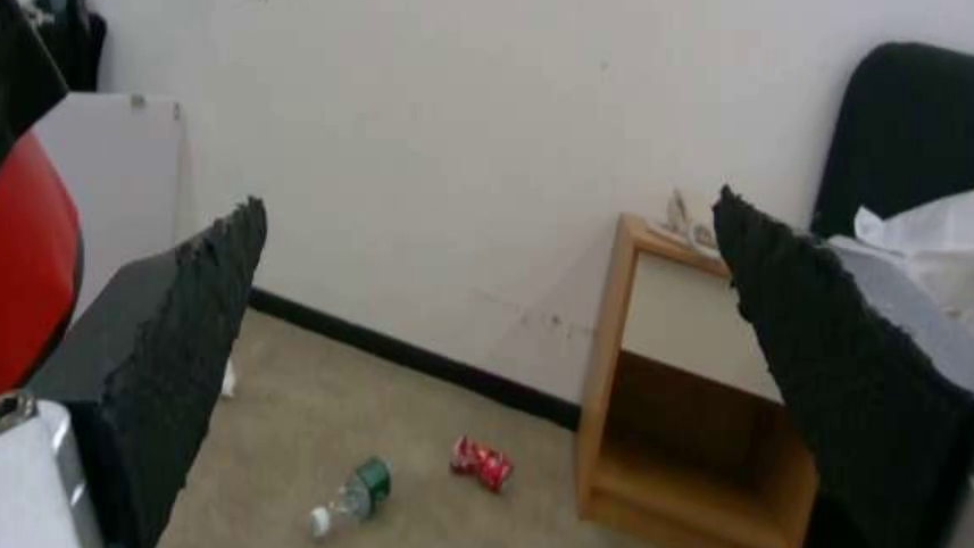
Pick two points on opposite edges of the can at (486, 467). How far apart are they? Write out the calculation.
Physical size ≈ 12.2 cm
Edges: (452, 450), (508, 478)
Size in pixels = √((508 - 452)² + (478 - 450)²) = 63 px
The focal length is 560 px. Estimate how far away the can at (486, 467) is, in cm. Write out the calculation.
Depth = focal length · physical size / size in pixels = 560 · 12.2 / 63 = 108.4 cm
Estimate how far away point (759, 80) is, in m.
1.279
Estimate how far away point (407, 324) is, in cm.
150.5
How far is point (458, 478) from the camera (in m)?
1.144
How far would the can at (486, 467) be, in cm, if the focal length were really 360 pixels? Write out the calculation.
Depth = focal length · physical size / size in pixels = 360 · 12.2 / 63 = 69.7 cm
